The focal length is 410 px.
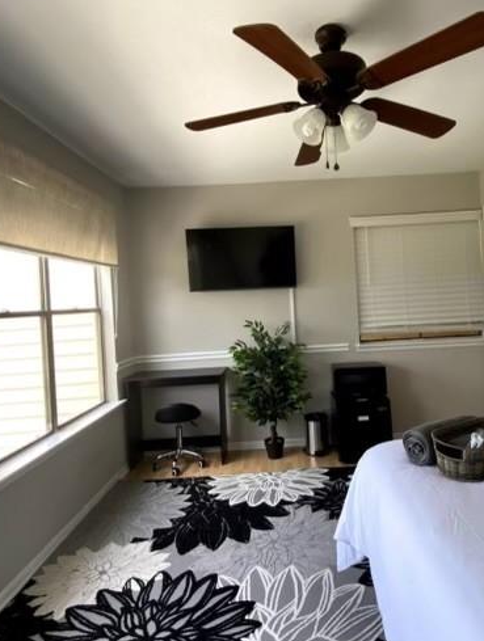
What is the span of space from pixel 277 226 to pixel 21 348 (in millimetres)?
2237

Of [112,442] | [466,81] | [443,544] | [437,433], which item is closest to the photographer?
[443,544]

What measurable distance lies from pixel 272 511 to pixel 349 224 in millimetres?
2516

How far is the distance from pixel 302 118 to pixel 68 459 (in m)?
2.41

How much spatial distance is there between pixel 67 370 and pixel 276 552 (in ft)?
5.88

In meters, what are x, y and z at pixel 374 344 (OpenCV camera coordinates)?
(1.27, 0.22, 3.75)

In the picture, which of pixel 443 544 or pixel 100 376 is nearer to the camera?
pixel 443 544

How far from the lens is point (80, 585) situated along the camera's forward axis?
2.18 meters

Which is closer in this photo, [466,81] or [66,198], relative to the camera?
[466,81]

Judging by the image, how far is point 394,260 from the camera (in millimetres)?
3704

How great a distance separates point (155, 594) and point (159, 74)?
2486 millimetres

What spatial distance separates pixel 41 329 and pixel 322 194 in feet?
8.41

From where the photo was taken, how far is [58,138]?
281 cm

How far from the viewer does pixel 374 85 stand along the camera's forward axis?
5.06 ft

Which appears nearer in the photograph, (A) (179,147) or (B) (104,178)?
(A) (179,147)

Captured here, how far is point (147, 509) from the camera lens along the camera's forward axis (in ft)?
9.43

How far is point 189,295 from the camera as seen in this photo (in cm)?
391

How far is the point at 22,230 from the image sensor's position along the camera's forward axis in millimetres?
2251

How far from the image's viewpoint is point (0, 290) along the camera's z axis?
2347 millimetres

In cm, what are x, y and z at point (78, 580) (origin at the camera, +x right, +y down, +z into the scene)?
(-79, 129, 222)

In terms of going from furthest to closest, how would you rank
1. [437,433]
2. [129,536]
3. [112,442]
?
[112,442], [129,536], [437,433]

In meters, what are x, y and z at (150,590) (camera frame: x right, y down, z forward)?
(-0.41, 1.27, 2.06)

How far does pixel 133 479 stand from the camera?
3436mm
